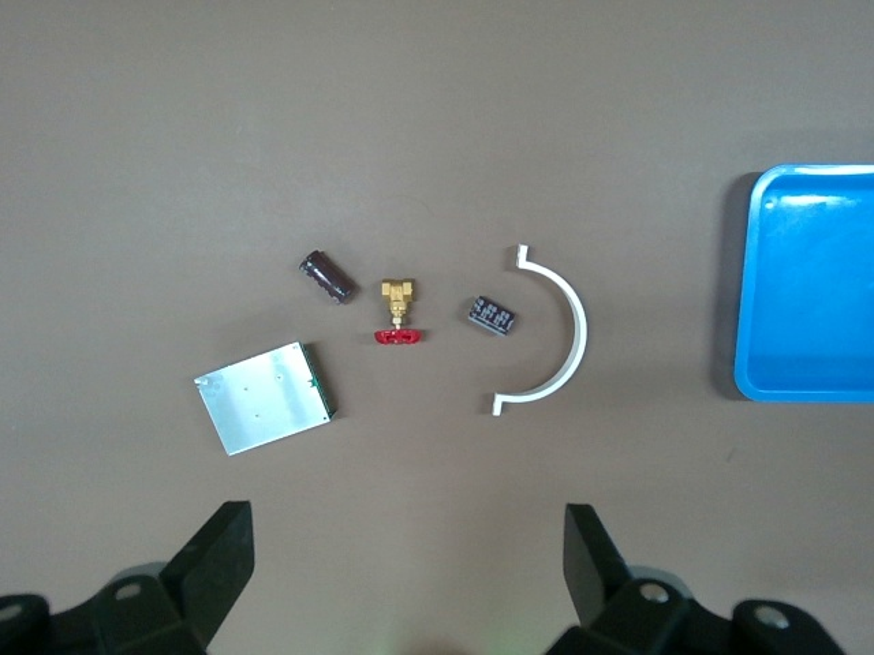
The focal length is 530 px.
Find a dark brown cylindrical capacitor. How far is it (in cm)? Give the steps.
Location: (317, 265)
Edge pixels: (308, 257), (350, 296)
Size in the image = √((350 − 308)² + (296 − 257)²) = 57 px
True size ≈ 6.3 cm
Depth = focal length × true size ÷ size in the image = 530 × 6.3 ÷ 57 = 58.6 cm
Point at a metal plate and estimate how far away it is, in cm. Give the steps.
Location: (262, 399)
Edge pixels: (211, 417), (317, 380)
Size in the image = √((317 − 211)² + (417 − 380)²) = 112 px
True size ≈ 13.1 cm
Depth = focal length × true size ÷ size in the image = 530 × 13.1 ÷ 112 = 62.0 cm
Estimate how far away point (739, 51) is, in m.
0.57
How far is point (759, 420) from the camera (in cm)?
63.7
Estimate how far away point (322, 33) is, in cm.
57.5
